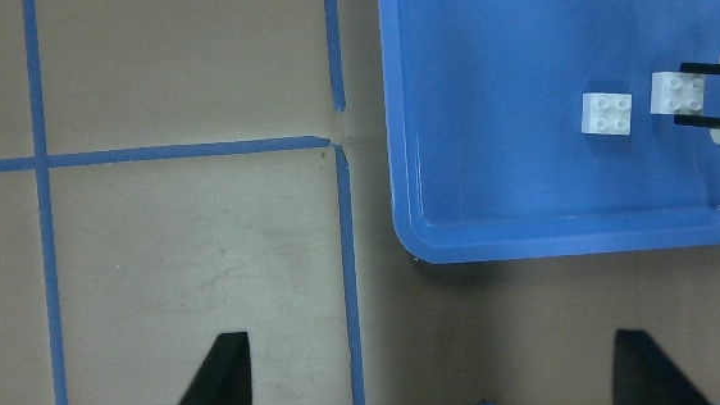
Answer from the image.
The distance from the fingertips to the block at <606, 112> is 35.3 cm.
The range from the camera to the blue tray at <515, 12> is 48.6 cm.
The tool-frame vertical offset from the gripper line to the blue tray at <515, 12> comes out to 11.1 cm up.
The left/right gap between the gripper fingers and the blue tray at <515, 12> measures 8.8 cm to the right.
